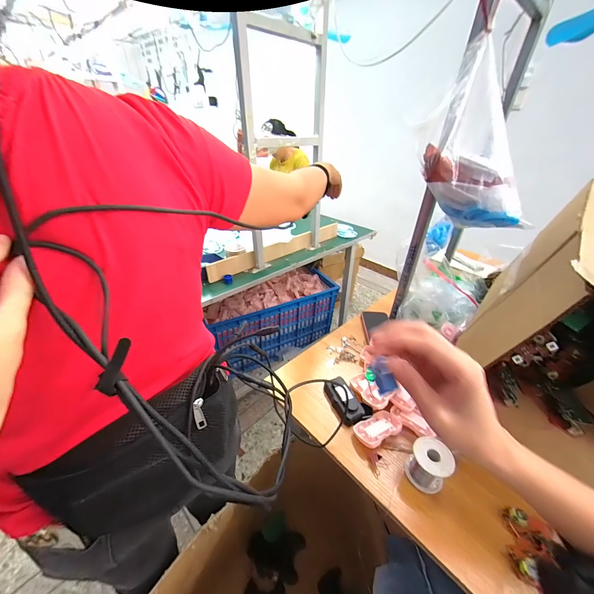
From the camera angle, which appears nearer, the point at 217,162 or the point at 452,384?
the point at 452,384

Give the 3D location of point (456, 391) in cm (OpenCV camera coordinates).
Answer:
(12.7, 7.5, 21.3)

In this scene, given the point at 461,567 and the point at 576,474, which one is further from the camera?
the point at 576,474

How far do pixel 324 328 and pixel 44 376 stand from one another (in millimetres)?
1585

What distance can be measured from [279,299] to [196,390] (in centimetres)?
119.6

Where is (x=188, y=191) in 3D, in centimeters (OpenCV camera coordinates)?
(-11.6, -11.4, 28.9)

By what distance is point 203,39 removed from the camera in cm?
193.1

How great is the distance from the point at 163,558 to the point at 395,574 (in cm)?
47.6

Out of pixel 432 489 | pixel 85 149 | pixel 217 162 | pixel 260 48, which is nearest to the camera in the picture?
pixel 85 149

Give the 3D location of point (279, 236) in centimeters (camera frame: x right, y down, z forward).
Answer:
(-7.3, -25.2, 112.1)

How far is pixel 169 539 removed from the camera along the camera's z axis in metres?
0.59

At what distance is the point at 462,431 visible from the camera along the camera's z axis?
0.21 meters

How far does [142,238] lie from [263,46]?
200.0 cm

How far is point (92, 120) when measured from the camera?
8.43 inches

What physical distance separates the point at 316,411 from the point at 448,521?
27.2 centimetres

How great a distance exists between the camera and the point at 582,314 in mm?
556

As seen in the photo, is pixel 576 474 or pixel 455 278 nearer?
pixel 576 474

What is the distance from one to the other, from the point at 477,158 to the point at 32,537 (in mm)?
926

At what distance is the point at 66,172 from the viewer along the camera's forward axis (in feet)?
0.68

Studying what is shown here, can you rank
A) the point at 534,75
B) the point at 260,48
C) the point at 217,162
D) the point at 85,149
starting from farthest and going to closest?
the point at 260,48, the point at 534,75, the point at 217,162, the point at 85,149

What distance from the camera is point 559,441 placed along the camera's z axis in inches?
20.08

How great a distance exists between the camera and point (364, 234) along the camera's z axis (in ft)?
4.92

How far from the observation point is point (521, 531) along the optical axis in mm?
404
